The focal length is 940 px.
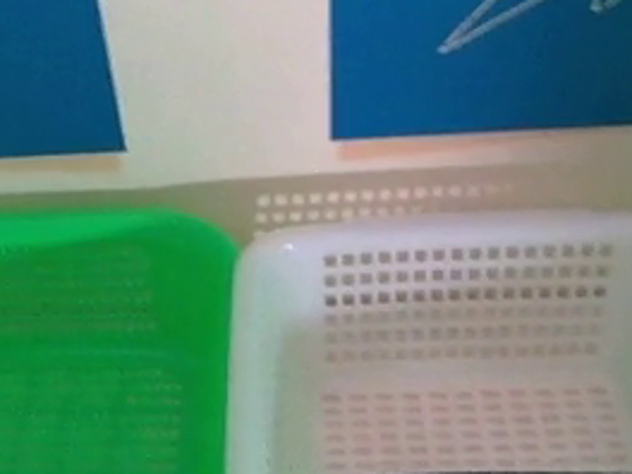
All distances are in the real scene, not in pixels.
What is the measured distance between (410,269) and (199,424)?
157 millimetres

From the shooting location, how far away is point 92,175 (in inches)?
22.77

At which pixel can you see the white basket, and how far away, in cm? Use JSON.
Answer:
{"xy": [491, 357], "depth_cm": 59.3}

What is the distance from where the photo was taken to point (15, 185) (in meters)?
0.580

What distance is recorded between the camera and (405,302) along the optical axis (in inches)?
22.43

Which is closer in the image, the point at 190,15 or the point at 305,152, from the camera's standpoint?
the point at 190,15

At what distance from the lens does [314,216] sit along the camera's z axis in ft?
2.005

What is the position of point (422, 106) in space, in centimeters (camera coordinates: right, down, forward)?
(6.0, -7.6, 55.6)

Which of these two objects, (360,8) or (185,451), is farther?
(185,451)

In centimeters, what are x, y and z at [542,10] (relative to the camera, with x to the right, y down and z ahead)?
(11.9, -12.1, 51.6)

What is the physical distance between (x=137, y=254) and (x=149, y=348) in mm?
69

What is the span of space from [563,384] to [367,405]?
0.119 meters

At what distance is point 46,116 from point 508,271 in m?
0.285

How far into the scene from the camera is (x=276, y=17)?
50.8cm

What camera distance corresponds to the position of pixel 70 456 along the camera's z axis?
55.3 cm

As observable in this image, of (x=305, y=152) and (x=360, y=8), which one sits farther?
(x=305, y=152)

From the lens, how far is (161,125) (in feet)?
1.819

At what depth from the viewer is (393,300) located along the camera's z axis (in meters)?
0.569
